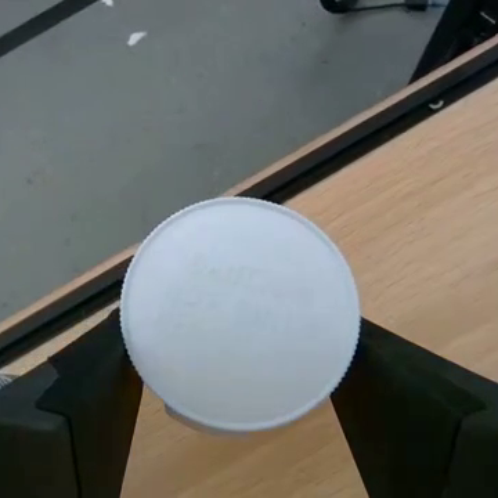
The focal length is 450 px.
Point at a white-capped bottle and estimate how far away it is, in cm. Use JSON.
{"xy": [241, 311], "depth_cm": 8.1}
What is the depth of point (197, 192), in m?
1.148
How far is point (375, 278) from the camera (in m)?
0.144
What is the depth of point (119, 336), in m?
0.088
